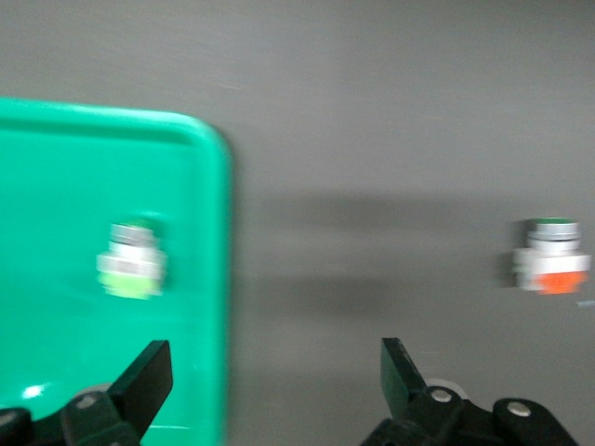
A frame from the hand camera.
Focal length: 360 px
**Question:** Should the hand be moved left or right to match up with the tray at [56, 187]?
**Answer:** left

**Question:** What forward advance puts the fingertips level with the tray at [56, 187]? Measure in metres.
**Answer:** 0.143

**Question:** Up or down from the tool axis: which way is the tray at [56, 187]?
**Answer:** up

